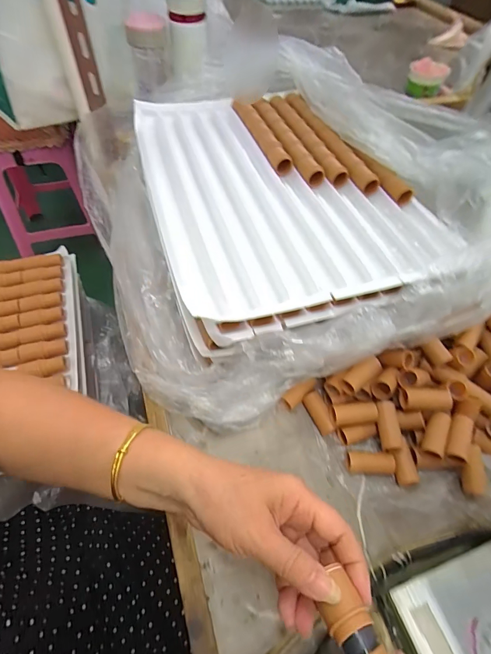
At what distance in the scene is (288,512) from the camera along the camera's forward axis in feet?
0.784

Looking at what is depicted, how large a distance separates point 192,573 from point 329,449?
177mm

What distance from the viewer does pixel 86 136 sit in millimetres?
600

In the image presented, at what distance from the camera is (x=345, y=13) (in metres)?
1.204

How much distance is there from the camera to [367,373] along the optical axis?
1.262 ft

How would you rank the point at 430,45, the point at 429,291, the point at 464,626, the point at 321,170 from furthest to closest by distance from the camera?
the point at 430,45 → the point at 321,170 → the point at 429,291 → the point at 464,626

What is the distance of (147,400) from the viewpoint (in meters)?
0.388

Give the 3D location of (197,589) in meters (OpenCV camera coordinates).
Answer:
(-0.039, 0.215, 0.296)

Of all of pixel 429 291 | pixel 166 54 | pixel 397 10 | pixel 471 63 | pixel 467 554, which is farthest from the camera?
pixel 397 10

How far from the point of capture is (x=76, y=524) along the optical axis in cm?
41.3

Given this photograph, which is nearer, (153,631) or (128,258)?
(153,631)

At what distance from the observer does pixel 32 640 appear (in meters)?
0.267

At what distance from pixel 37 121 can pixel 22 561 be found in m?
0.607

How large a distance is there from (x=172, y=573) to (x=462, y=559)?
29.3 cm

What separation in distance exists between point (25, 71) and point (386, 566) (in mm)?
772

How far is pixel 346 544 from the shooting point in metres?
0.230

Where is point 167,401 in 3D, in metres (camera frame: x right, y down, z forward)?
(-0.082, 0.079, 0.380)

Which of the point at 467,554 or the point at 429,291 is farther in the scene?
the point at 429,291

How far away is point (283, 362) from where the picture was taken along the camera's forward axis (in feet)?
1.050

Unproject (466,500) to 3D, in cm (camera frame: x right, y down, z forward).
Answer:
(22.1, 17.5, 36.2)

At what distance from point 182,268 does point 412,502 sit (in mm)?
336

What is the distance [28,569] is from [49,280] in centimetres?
39.5
